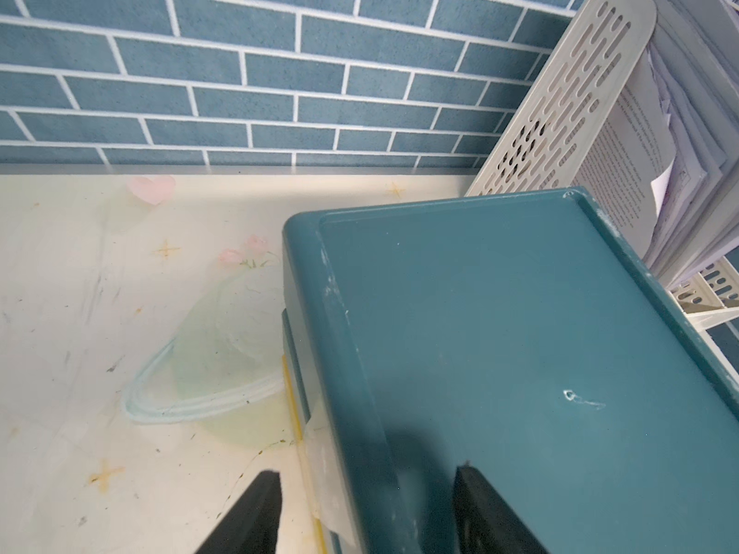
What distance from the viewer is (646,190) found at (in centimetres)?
26.9

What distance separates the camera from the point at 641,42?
0.874 ft

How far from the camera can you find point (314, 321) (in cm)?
11.2

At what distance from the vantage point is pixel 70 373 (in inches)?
11.14

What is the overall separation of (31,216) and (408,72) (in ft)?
1.565

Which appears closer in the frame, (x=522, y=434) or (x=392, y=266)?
(x=522, y=434)

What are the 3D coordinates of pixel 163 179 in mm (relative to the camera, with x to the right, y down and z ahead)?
(-271, -119, 413)

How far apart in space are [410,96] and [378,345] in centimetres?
43.2

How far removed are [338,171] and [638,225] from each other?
0.390 meters

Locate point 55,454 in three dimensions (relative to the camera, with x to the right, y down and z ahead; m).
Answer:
(-0.264, 0.139, 0.251)

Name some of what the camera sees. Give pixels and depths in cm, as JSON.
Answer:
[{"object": "book rack", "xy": [557, 105], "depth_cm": 34.7}]

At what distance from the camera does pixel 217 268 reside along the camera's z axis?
0.369 m

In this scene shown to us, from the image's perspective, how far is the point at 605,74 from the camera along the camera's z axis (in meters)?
0.298

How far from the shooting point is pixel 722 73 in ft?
0.684

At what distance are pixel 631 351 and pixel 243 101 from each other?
0.456 m

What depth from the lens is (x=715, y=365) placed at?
145 mm

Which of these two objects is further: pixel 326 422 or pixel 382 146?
pixel 382 146

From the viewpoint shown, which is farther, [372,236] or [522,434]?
[372,236]
